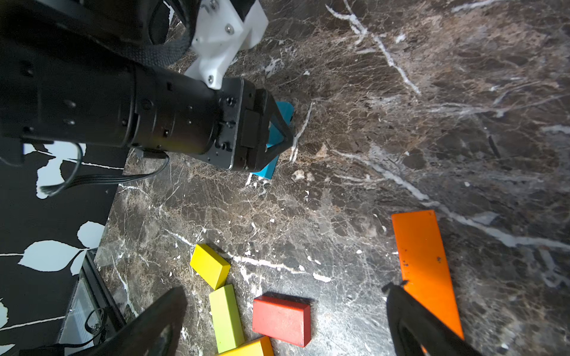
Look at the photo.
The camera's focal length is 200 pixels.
- Vertically, in the gripper's view, how far is the red-orange block at (282,318) from the jaws' center line in meters?
- Go 0.108 m down.
- how far till the fingertips are even with the orange block at (426,275)
(Unit: meters)
- Still 0.038 m.
- Distance the end effector must still advance to draw even with the pale yellow block at (210,266) in meters?
- The pale yellow block at (210,266): 0.123 m.
- How far should I advance the hand so its fingertips are level with the red-orange block at (282,318) in meters?
- Around 0.056 m to go.
- Please say whether the pale yellow block at (210,266) lies to the right of the robot's hand.
- No
- can u tell if the orange block at (426,275) is left or right of gripper
- Right, that's it.
- Relative to my fingertips, how far to the side is the red-orange block at (282,318) in meters?
- Estimate: 0.001 m to the left.
